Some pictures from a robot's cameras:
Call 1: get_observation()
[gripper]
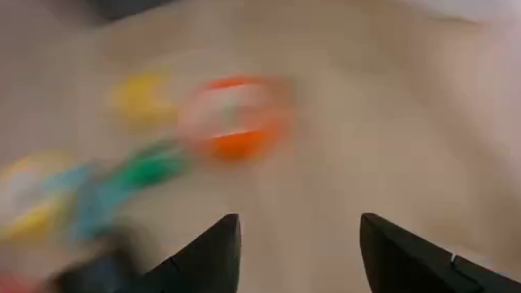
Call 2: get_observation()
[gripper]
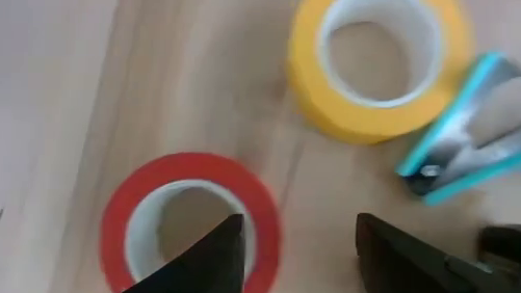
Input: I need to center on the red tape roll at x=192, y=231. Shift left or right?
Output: left
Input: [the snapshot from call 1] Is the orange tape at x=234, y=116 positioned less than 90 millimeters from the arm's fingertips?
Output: nope
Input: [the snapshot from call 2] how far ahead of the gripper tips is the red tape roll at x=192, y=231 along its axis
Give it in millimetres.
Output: 17 millimeters
